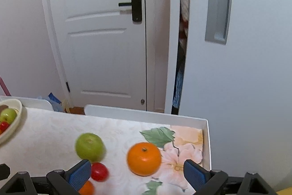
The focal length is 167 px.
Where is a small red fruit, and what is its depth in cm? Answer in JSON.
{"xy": [99, 172], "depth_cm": 25.6}
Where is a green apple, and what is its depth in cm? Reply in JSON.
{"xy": [90, 147], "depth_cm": 27.0}
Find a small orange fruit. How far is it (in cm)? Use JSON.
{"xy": [87, 189], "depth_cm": 23.1}
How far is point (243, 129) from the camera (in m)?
0.40
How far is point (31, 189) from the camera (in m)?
0.07
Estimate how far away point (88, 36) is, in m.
1.11
